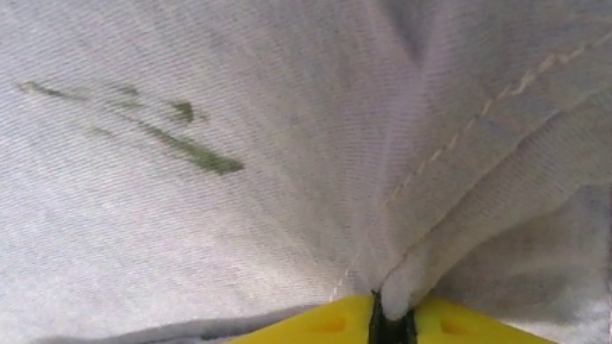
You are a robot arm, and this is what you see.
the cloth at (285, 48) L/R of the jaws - left
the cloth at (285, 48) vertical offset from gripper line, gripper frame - up by 5 centimeters
